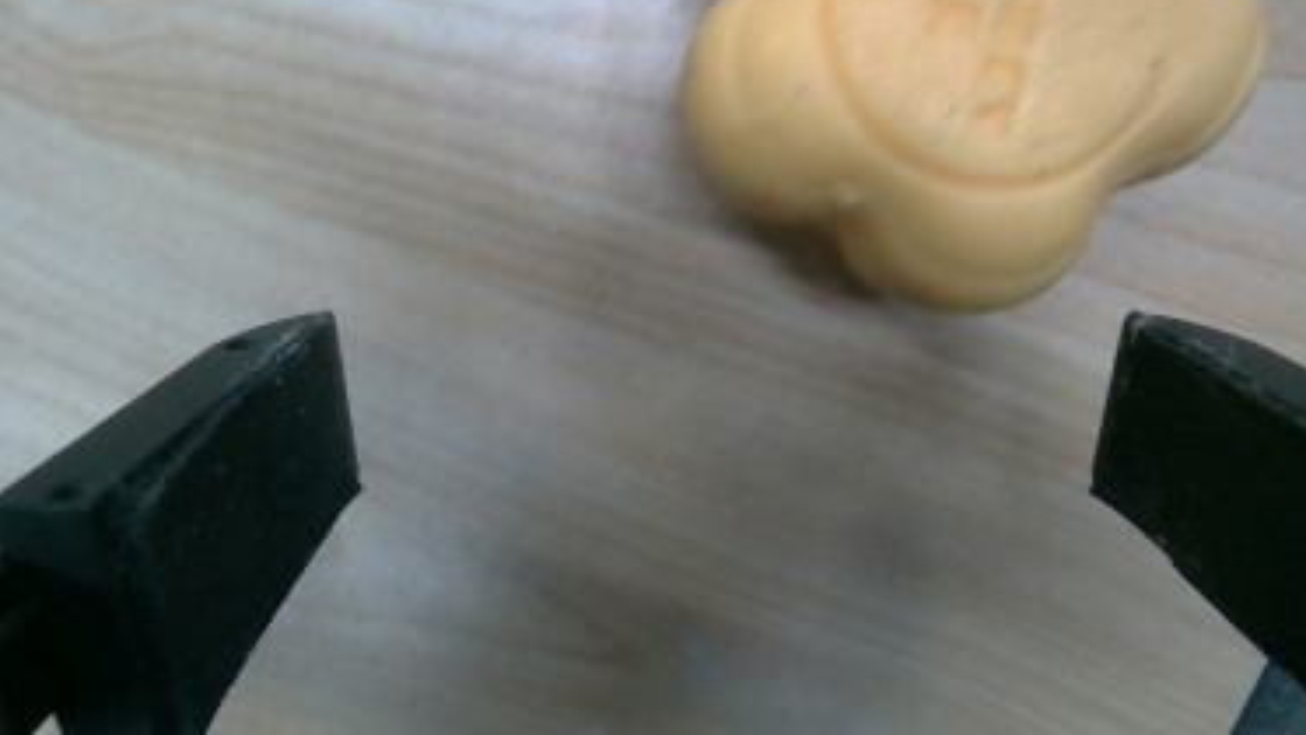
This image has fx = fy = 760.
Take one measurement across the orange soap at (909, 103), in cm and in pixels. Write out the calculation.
Real size ≈ 6.4 cm
Edges: (681, 103), (1248, 103)
Size in pixels = 1248 - 681 = 567 px
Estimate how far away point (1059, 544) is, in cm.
12.3
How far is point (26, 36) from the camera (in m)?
0.11
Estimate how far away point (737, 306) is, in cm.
11.5
